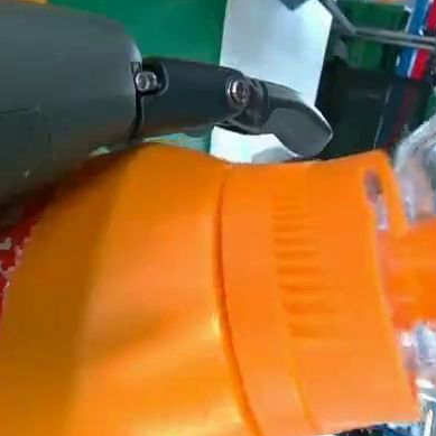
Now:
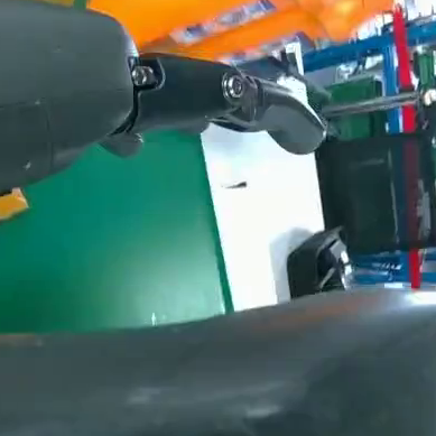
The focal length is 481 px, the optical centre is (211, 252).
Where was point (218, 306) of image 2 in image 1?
hidden
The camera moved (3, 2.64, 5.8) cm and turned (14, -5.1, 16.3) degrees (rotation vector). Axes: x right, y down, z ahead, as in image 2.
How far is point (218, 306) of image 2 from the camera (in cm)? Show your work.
Match in image 1: hidden, so can't triangulate
Estimated depth ≈ 63.4 cm
